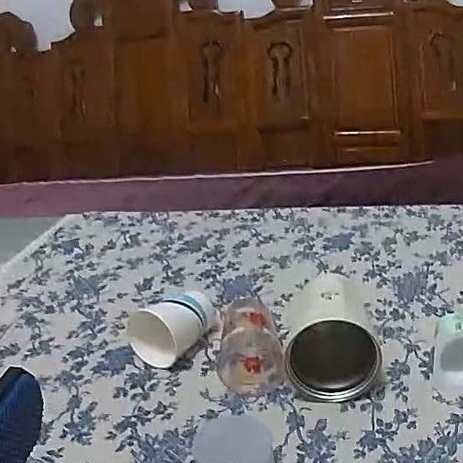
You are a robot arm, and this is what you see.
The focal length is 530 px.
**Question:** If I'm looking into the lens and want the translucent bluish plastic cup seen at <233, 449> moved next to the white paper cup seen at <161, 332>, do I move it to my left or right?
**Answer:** right

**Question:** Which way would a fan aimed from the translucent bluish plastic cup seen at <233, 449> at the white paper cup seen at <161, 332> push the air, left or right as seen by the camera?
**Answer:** left

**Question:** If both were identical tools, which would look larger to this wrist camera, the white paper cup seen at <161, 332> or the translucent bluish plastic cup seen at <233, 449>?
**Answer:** the translucent bluish plastic cup

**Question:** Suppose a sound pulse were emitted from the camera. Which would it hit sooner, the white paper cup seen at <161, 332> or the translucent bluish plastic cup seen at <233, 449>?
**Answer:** the translucent bluish plastic cup

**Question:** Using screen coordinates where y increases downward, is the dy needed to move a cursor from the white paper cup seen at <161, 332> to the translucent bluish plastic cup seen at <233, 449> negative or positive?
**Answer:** positive

